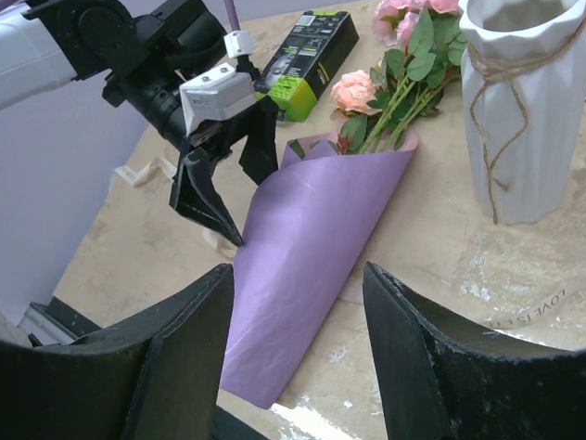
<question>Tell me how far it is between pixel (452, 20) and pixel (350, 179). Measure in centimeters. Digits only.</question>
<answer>23.0</answer>
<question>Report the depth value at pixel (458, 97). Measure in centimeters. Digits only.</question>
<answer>47.6</answer>
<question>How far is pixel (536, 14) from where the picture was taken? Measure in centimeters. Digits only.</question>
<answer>23.4</answer>
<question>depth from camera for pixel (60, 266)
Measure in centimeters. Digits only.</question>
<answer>76.5</answer>
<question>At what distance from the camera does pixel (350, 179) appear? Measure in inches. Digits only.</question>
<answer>15.1</answer>
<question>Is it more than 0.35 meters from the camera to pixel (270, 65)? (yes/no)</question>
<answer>Yes.</answer>
